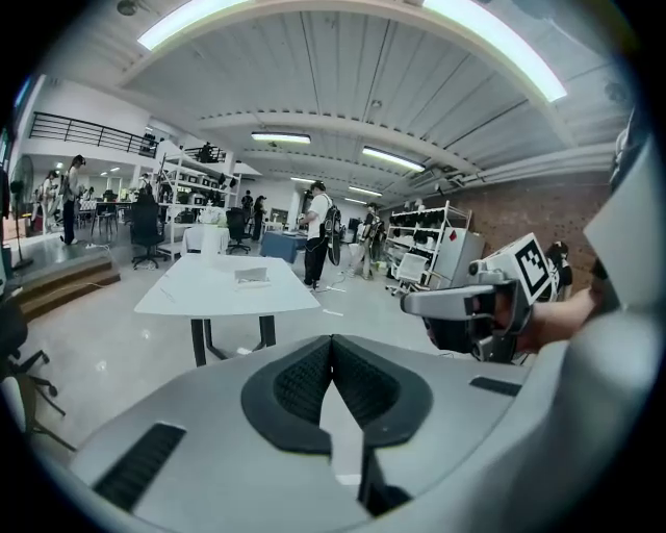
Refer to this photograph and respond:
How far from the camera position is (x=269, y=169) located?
5050 mm

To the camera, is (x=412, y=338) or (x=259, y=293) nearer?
(x=259, y=293)

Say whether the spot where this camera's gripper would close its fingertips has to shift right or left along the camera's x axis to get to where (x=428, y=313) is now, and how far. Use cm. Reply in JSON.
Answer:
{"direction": "right", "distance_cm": 9.7}

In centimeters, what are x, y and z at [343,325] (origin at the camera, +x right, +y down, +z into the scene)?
(17.8, 77.4, 177.4)

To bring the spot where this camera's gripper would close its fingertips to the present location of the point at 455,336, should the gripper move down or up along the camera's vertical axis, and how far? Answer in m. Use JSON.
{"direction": "down", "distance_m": 0.046}

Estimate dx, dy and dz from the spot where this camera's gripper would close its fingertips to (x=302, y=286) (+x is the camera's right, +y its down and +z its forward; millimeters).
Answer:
(-147, 85, 691)

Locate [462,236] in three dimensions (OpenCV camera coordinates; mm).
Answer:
(2125, -375, 2030)

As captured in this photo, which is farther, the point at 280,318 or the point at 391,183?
the point at 391,183

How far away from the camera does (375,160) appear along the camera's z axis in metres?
3.578

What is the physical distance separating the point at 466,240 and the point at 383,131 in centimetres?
223.6

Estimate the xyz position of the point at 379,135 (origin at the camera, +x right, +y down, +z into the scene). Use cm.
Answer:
(83.2, -205.9, 211.4)

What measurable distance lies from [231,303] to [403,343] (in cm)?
181.0

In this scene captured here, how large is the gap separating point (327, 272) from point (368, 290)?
1080 millimetres

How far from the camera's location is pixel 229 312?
1.536 ft

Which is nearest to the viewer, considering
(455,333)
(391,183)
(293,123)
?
(455,333)

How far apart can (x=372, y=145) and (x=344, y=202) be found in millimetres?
2286

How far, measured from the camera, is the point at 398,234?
15.144ft

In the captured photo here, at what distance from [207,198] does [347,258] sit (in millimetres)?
4279

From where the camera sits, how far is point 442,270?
7.836 feet

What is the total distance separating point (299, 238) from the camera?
88.56 inches

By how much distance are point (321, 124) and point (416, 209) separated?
3194 mm

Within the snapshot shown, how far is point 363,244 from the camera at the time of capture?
3.632 meters

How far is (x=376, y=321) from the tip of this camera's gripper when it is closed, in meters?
2.105

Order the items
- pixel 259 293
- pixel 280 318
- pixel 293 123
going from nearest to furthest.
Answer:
pixel 259 293 < pixel 280 318 < pixel 293 123

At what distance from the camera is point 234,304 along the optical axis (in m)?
0.521

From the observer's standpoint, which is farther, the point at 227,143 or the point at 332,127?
the point at 227,143

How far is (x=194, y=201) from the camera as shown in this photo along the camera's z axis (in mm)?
2496
